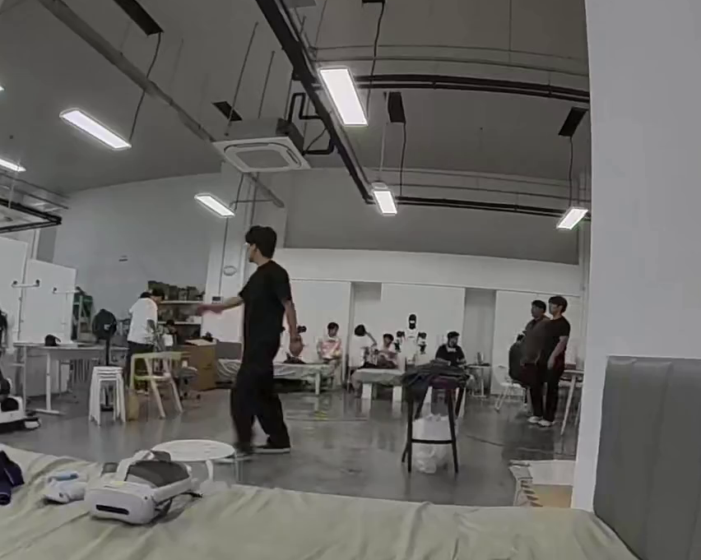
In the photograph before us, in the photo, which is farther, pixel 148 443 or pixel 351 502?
pixel 148 443

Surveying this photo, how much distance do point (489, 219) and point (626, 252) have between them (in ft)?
24.373

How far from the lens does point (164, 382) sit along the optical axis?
516.5 centimetres

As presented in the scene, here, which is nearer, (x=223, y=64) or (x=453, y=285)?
(x=223, y=64)

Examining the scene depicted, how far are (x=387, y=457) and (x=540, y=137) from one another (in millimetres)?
7071

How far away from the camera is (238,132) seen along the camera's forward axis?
592.2 centimetres

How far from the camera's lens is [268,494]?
102.8 centimetres

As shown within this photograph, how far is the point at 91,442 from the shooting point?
3291 millimetres

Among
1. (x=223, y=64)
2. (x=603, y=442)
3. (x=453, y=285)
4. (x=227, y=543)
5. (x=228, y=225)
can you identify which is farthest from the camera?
(x=228, y=225)

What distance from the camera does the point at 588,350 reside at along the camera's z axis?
4.422 ft

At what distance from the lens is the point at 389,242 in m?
8.417

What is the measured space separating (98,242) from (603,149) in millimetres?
9869

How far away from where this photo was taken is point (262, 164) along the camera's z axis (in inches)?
251.95

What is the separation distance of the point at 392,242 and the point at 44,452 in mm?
6572

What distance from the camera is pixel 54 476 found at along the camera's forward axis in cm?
98.8

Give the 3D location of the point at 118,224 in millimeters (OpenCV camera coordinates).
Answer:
(-4837, -1344, 9200)

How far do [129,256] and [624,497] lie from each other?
9670 millimetres

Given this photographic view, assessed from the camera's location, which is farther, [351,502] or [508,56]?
[508,56]

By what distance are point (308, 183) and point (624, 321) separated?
8304 millimetres

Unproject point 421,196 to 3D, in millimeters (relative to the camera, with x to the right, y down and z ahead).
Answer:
(1253, -1543, 8522)

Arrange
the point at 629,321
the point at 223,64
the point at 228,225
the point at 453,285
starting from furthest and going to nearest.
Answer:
1. the point at 228,225
2. the point at 453,285
3. the point at 223,64
4. the point at 629,321

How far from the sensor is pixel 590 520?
2.766 feet

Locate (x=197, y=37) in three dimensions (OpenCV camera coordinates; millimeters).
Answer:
(-2373, -3658, 6362)
